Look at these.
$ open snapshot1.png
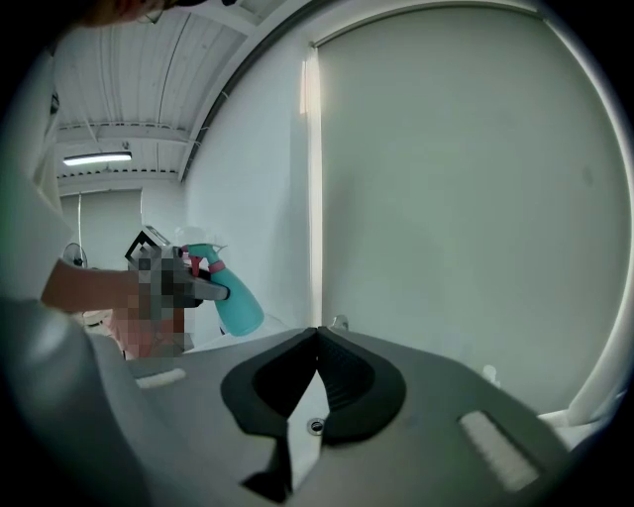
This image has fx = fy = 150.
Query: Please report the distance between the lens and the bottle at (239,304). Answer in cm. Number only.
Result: 23.5
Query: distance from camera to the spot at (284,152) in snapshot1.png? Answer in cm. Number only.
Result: 54.3
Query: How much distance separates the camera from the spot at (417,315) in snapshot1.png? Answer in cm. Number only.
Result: 46.0
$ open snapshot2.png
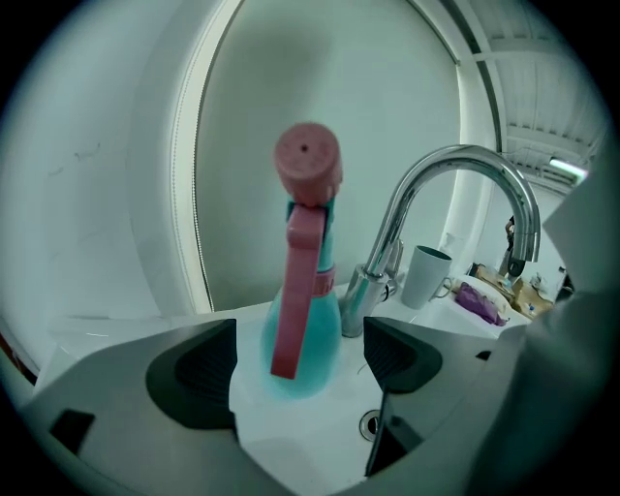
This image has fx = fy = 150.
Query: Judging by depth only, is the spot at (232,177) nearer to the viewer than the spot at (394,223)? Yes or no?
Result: no
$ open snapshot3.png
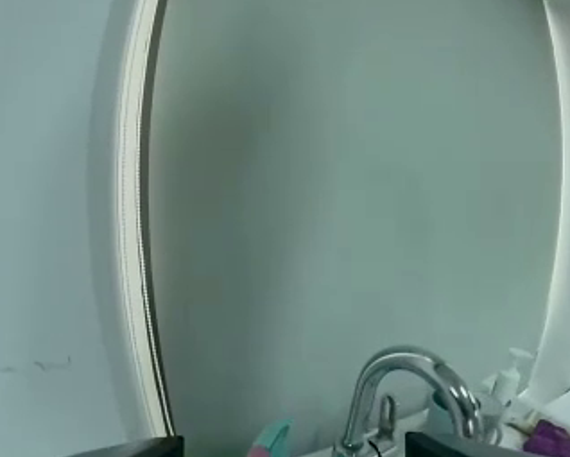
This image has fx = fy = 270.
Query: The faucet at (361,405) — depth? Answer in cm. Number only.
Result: 23.9
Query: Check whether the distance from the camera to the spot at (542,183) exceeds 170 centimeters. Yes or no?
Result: no
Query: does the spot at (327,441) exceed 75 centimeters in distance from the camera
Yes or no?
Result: no
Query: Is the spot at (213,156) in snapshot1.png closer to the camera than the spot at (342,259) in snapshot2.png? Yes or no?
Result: no
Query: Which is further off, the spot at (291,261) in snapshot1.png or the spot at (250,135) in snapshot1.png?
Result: spot at (250,135) in snapshot1.png
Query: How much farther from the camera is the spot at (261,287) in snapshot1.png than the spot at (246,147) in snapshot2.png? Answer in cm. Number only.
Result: 51.7
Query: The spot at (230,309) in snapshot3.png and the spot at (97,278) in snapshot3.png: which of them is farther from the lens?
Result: spot at (230,309) in snapshot3.png
